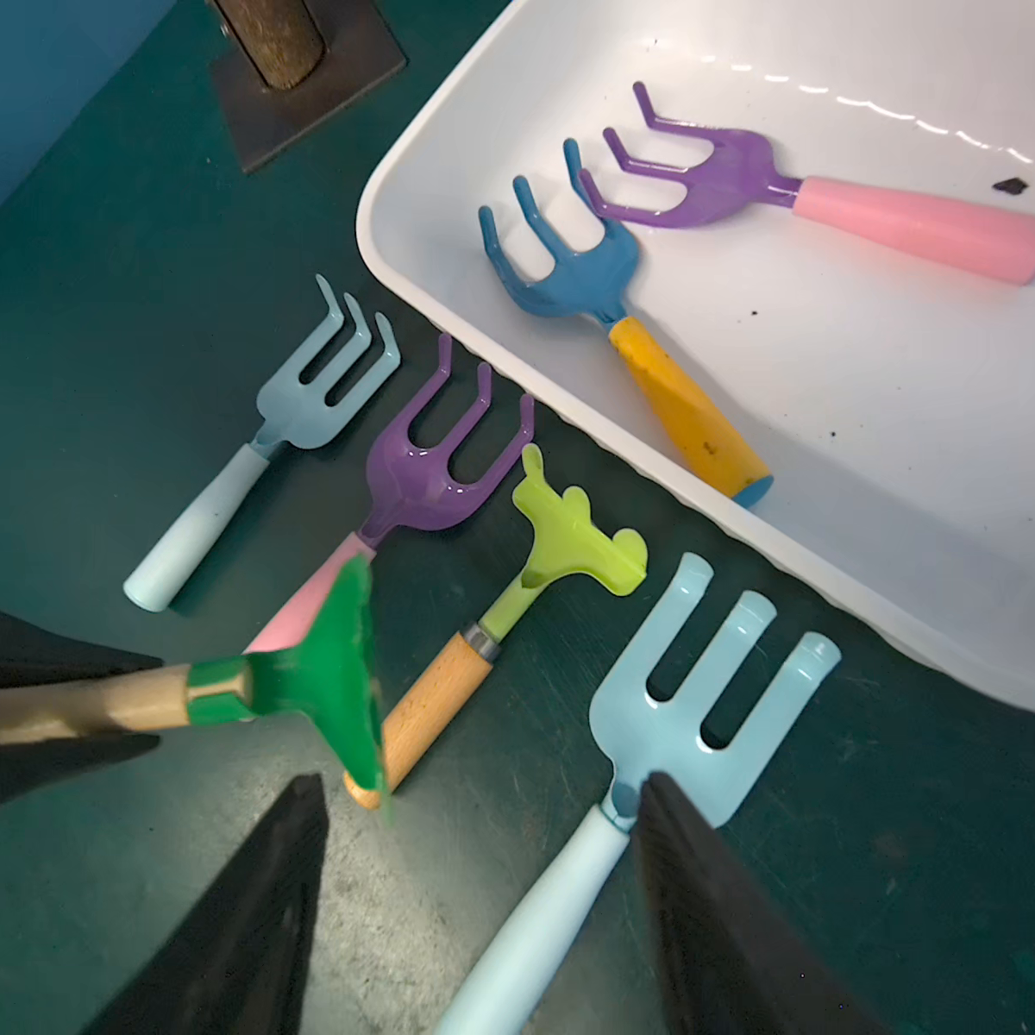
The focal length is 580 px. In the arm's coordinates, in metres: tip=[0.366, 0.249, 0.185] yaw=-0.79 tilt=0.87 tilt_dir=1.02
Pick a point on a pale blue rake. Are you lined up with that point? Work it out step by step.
Pale blue rake: pixel (704, 690)
Going straight down, the gripper lands at: (578, 778)
Error right in the picture ≈ 0.056 m
Error up in the picture ≈ 0.033 m
Picture right, in the arm's axes = (cos(yaw), sin(yaw)) = (cos(-0.79), sin(-0.79)) = (0.704, -0.710)
Picture up, in the arm's axes = (-sin(yaw), cos(yaw)) = (0.710, 0.704)
Move = error right * picture right + error up * picture up = 0.056 * (0.704, -0.710) + 0.033 * (0.710, 0.704) = (0.063, -0.017) m
Target = tip + move = (0.366, 0.249) + (0.063, -0.017) = (0.429, 0.232) m
Distance to move = sqrt(0.063^2 + (-0.017)^2) = 0.065 m
Lined up (within 0.02 m)? 0.065 >= 0.02, so no
